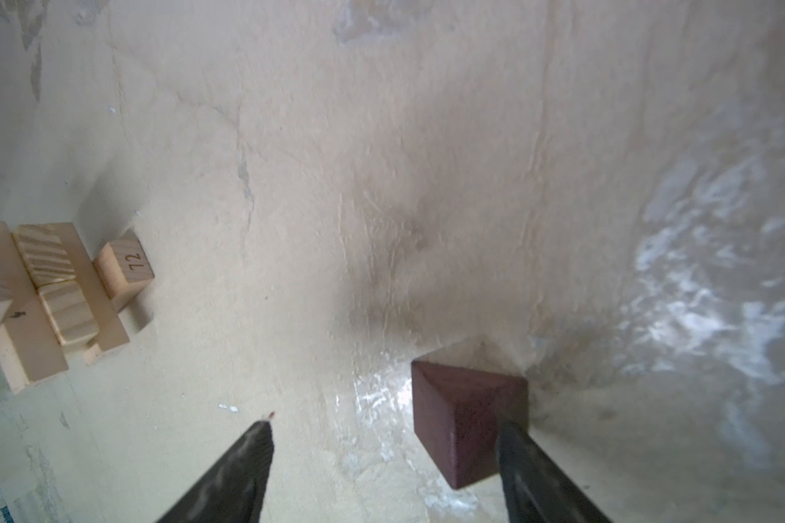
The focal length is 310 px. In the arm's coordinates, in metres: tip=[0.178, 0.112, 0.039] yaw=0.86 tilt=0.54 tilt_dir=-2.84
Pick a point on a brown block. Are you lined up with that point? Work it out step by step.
Brown block: pixel (464, 420)
Where the gripper would land: (408, 403)
Offset right in the picture ≈ 0.023 m
Offset up in the picture ≈ 0.010 m, ignoring height (the point only appears below the landing spot because of the viewpoint)
Picture right, in the arm's axes = (cos(yaw), sin(yaw)) = (cos(0.86), sin(0.86)) = (0.652, 0.758)
Picture up, in the arm's axes = (-sin(yaw), cos(yaw)) = (-0.758, 0.652)
Move = offset right · picture right + offset up · picture up = 0.023 · (0.652, 0.758) + 0.010 · (-0.758, 0.652) = (0.007, 0.024) m
Target = tip + move = (0.178, 0.112) + (0.007, 0.024) = (0.185, 0.136) m
Distance to move = √(0.007² + 0.024²) = 0.025 m
Lined up (within 0.02 m)? 0.025 ≥ 0.02, so no
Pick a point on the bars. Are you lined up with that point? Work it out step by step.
Bars: pixel (56, 263)
Where the gripper would land: (408, 403)
Offset right in the picture ≈ -0.178 m
Offset up in the picture ≈ 0.041 m
Picture right, in the arm's axes = (cos(yaw), sin(yaw)) = (cos(0.86), sin(0.86)) = (0.652, 0.758)
Picture up, in the arm's axes = (-sin(yaw), cos(yaw)) = (-0.758, 0.652)
Move = offset right · picture right + offset up · picture up = -0.178 · (0.652, 0.758) + 0.041 · (-0.758, 0.652) = (-0.147, -0.108) m
Target = tip + move = (0.178, 0.112) + (-0.147, -0.108) = (0.031, 0.004) m
Distance to move = √((-0.147)² + (-0.108)²) = 0.182 m
Lined up (within 0.02 m)? 0.182 ≥ 0.02, so no
